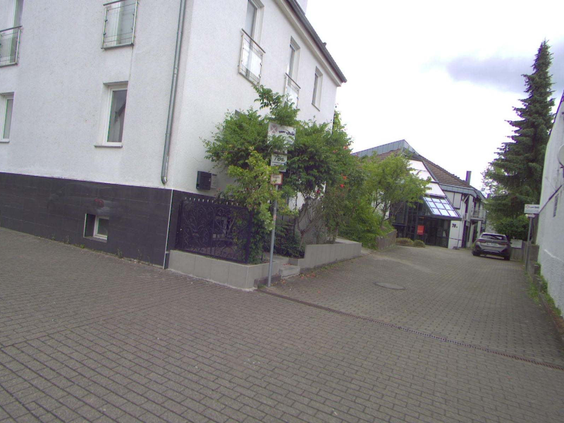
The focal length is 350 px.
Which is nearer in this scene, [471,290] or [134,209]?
[134,209]

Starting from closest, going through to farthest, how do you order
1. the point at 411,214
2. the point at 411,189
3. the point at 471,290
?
1. the point at 471,290
2. the point at 411,189
3. the point at 411,214

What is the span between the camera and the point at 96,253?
7.68 meters

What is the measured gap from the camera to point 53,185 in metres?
8.54

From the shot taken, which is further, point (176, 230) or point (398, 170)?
point (398, 170)

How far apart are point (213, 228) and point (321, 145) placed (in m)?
3.25

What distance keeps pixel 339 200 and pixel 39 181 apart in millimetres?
7886

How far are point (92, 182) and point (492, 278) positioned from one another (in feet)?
41.7

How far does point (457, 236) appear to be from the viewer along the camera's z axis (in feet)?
108

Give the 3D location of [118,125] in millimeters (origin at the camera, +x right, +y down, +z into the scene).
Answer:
(-4074, -2066, 8556)

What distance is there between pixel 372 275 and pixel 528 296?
3922 mm

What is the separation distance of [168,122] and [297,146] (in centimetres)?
264

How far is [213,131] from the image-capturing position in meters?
7.96

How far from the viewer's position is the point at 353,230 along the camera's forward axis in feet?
60.0

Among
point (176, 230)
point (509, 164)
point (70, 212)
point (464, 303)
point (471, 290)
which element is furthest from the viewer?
point (509, 164)

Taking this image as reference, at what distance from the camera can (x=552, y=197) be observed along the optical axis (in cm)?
1124

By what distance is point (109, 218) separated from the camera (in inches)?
316

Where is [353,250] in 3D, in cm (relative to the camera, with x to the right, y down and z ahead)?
(262, 139, 1285)

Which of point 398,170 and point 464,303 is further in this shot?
point 398,170

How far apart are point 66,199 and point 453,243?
32598 millimetres

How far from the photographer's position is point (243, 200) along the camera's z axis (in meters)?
6.61

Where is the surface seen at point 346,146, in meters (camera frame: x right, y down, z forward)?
(1.29, -1.26, 7.09)

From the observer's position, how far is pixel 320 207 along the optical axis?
911 cm
